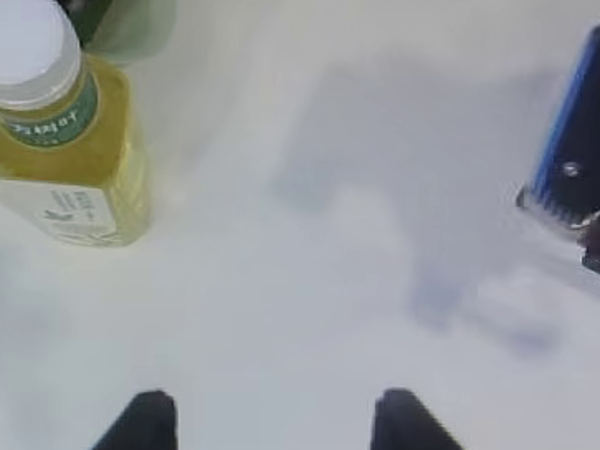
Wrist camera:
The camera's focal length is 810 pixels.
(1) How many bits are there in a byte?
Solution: Eight bits
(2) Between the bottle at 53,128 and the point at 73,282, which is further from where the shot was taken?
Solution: The point at 73,282.
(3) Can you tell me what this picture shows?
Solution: It shows a white surface with a white-capped bottle of yellow liquid at the left, a black and blue object at the right edge, soft shadows between them, and two dark gripper tips at the bottom.
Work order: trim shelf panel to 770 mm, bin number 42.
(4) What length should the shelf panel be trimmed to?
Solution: The shelf panel should be trimmed to 770 mm.
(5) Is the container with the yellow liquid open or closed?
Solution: It is closed, with its cap on.
